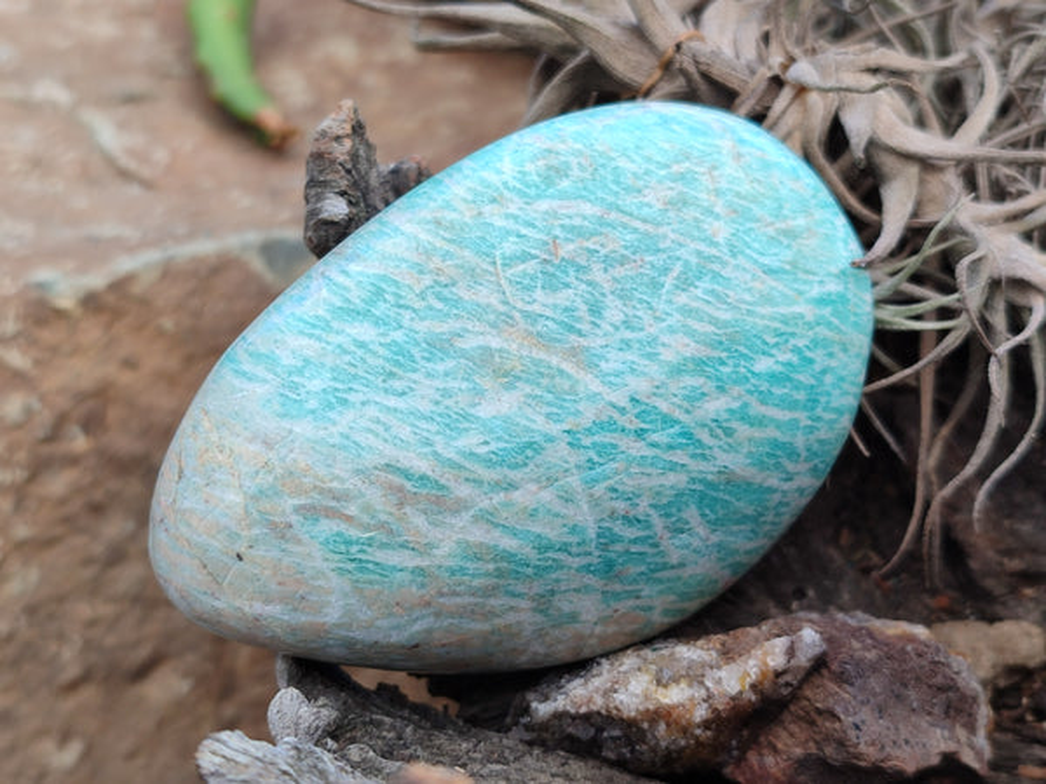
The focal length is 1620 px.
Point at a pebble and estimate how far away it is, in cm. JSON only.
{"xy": [527, 401], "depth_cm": 22.0}
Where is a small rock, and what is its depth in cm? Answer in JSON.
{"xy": [670, 701], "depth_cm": 22.3}
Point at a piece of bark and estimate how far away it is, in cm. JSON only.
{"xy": [349, 180], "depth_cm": 24.7}
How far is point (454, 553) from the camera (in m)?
0.219
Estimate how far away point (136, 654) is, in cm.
27.4
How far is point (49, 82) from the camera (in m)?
0.321
